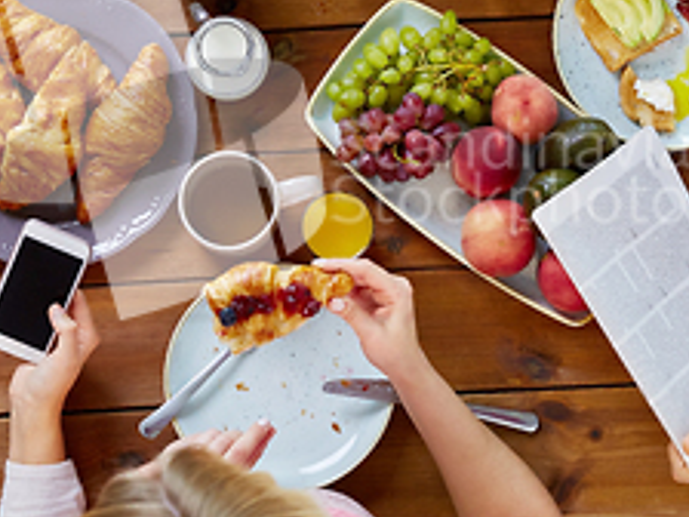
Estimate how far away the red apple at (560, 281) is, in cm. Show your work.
Edge pixels: (544, 253), (583, 315)
Physical size ≈ 10.2 cm
Apparent size = √((583 - 544)² + (315 - 253)²) = 73 px
Focal length ≈ 940 px
Depth = focal length × physical size / apparent size = 940 × 10.2 / 73 = 131.3 cm
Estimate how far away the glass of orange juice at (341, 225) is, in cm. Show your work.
Edge pixels: (302, 224), (372, 224)
Physical size ≈ 10.2 cm
Apparent size = 372 - 302 = 70 px
Depth = focal length × physical size / apparent size = 940 × 10.2 / 70 = 137.0 cm
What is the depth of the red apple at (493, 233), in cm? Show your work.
Edge pixels: (497, 198), (497, 278)
Physical size ≈ 11.3 cm
Apparent size = 278 - 198 = 80 px
Depth = focal length × physical size / apparent size = 940 × 11.3 / 80 = 132.8 cm
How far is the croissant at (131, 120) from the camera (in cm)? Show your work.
Edge pixels: (156, 44), (86, 219)
Physical size ≈ 26.2 cm
Apparent size = √((156 - 86)² + (219 - 44)²) = 188 px
Depth = focal length × physical size / apparent size = 940 × 26.2 / 188 = 131.0 cm
